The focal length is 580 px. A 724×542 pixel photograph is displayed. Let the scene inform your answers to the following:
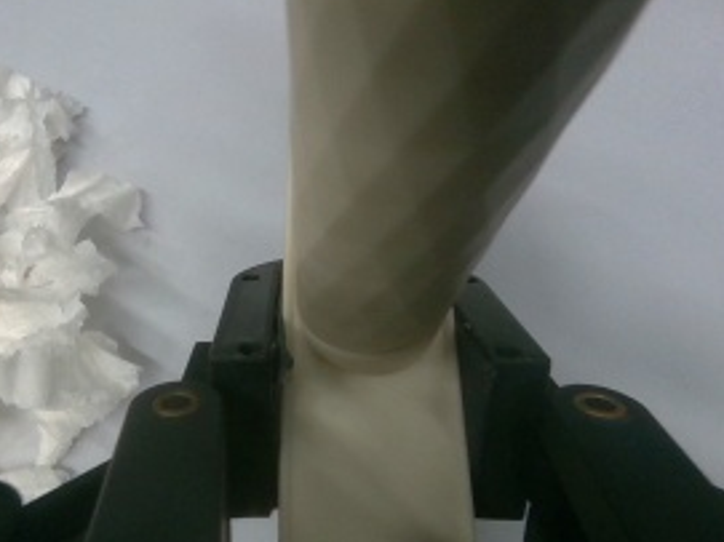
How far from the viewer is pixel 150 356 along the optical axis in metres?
0.179

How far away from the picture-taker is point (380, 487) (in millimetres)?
77

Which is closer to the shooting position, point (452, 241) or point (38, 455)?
point (452, 241)

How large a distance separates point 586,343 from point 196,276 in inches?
4.90

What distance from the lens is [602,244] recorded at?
196 millimetres

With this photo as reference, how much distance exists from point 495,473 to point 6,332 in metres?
0.149

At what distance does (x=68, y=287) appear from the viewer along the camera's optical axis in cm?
16.2

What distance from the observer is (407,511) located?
0.076 m

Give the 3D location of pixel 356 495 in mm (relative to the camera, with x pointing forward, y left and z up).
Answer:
(77, 1, -30)

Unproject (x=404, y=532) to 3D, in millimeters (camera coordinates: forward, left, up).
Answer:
(74, -5, -34)

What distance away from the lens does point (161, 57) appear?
9.19 inches

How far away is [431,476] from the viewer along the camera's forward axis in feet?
0.257

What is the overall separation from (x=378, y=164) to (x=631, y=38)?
0.728 ft

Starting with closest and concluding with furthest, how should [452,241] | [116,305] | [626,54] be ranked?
[452,241] → [116,305] → [626,54]

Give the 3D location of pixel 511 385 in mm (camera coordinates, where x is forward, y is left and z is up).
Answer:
(80, -20, -15)

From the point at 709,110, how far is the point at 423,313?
19.2cm

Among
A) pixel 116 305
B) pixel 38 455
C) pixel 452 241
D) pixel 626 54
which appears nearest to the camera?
pixel 452 241

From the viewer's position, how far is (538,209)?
201 mm

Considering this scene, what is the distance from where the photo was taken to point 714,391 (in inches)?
6.93

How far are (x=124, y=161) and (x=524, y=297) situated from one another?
0.494 feet

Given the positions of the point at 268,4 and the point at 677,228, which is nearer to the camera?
the point at 677,228

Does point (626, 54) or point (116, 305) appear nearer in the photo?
point (116, 305)
